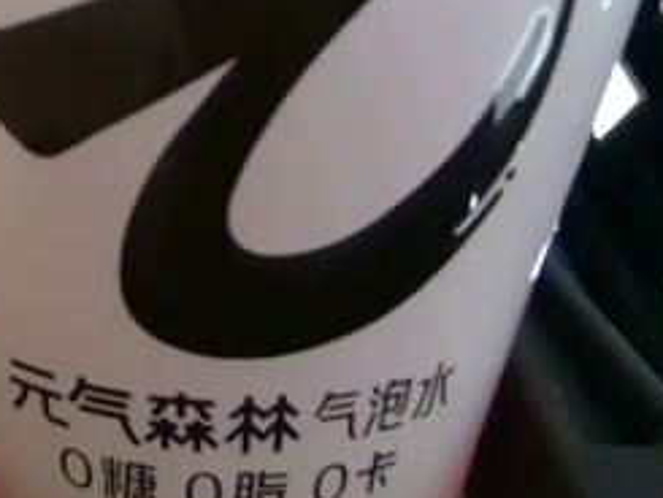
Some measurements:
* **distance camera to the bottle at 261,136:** 6cm
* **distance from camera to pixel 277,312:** 7cm
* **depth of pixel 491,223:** 7cm
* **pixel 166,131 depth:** 6cm
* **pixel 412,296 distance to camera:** 7cm
